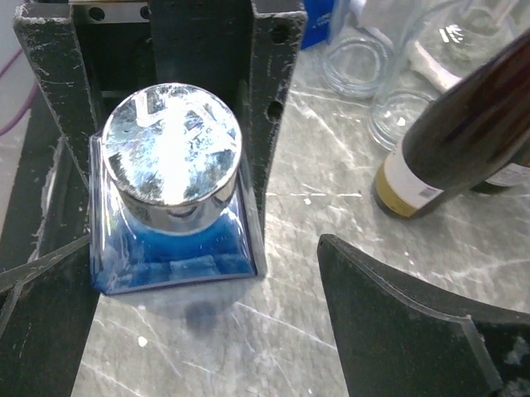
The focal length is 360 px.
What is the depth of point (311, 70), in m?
0.49
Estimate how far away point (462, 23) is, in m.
0.30
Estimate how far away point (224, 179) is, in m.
0.08
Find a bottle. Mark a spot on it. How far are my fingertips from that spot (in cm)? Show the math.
Where the fingertips would meet: at (211, 242), depth ≈ 14.9 cm
Bottle: at (465, 136), depth ≈ 25.6 cm
Ahead = object depth - fingertip depth = 25.6 - 14.9 = 10.7 cm
Right of the fingertips ≈ 17.9 cm
Down from the fingertips ≈ -6.2 cm
Straight-line distance = √(ahead² + right² + down²) = √(10.7² + 17.9² + (-6.2)²) = 21.8 cm
